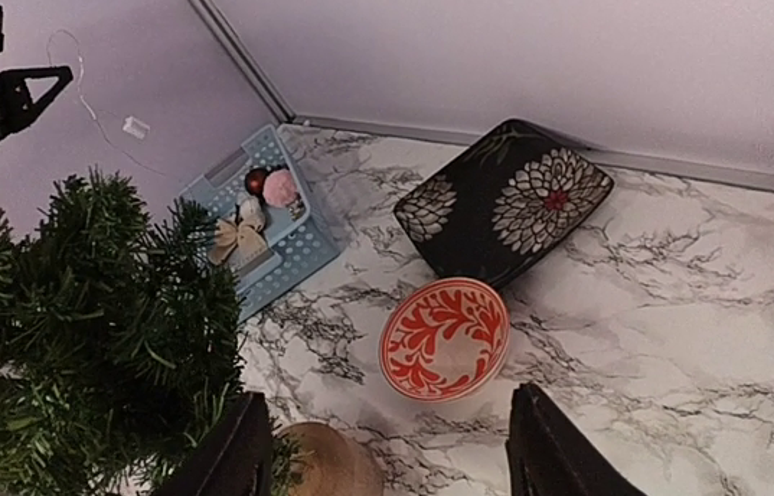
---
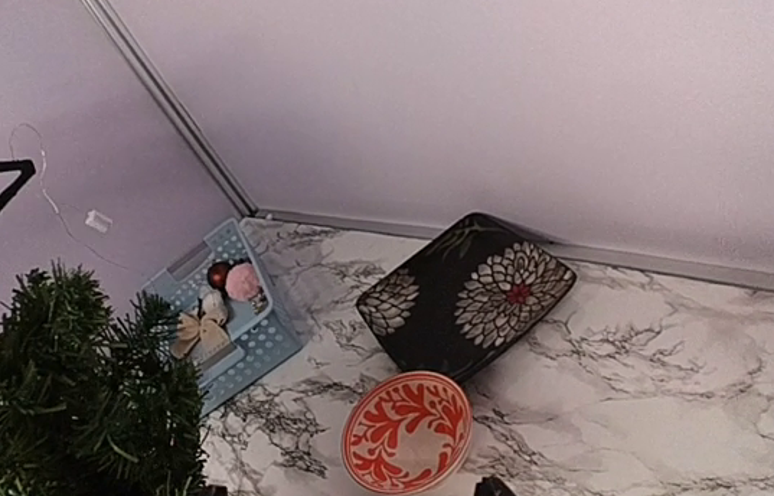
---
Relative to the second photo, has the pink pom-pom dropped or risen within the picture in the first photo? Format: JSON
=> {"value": "risen"}
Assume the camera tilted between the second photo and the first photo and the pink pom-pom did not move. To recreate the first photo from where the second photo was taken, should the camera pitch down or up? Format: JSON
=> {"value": "down"}
